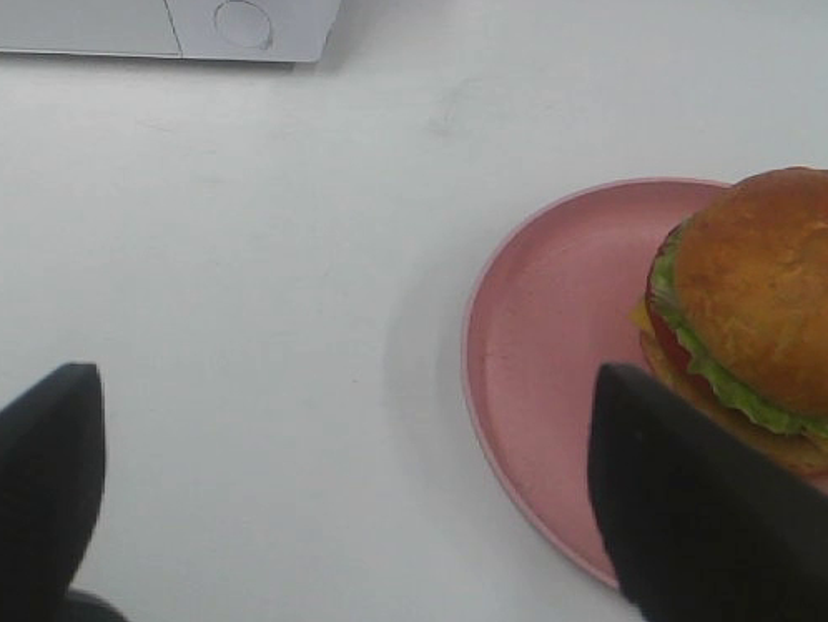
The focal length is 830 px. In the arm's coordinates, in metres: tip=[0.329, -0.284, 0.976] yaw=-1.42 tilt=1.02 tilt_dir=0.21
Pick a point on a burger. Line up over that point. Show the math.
Burger: at (773, 318)
Where the gripper would land: below the picture
Offset right in the picture ≈ 0.137 m
Offset up in the picture ≈ 0.095 m
Picture right, in the arm's axes = (cos(yaw), sin(yaw)) = (cos(-1.42), sin(-1.42)) = (0.150, -0.989)
Picture up, in the arm's axes = (-sin(yaw), cos(yaw)) = (0.989, 0.150)
Move = offset right × picture right + offset up × picture up = 0.137 × (0.150, -0.989) + 0.095 × (0.989, 0.150) = (0.115, -0.121) m
New position = tip + move = (0.329, -0.284) + (0.115, -0.121) = (0.444, -0.405) m
Length of the move = √(0.115² + (-0.121)²) = 0.167 m
Lined up before moving (within 0.02 m)? 0.167 ≥ 0.02, so no
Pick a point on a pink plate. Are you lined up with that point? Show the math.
Pink plate: at (551, 336)
Where the gripper would land: below the picture
Offset right in the picture ≈ 0.078 m
Offset up in the picture ≈ 0.137 m
Picture right, in the arm's axes = (cos(yaw), sin(yaw)) = (cos(-1.42), sin(-1.42)) = (0.150, -0.989)
Picture up, in the arm's axes = (-sin(yaw), cos(yaw)) = (0.989, 0.150)
Move = offset right × picture right + offset up × picture up = 0.078 × (0.150, -0.989) + 0.137 × (0.989, 0.150) = (0.147, -0.057) m
New position = tip + move = (0.329, -0.284) + (0.147, -0.057) = (0.476, -0.341) m
Length of the move = √(0.147² + (-0.057)²) = 0.158 m
Lined up (within 0.02 m)? 0.158 ≥ 0.02, so no
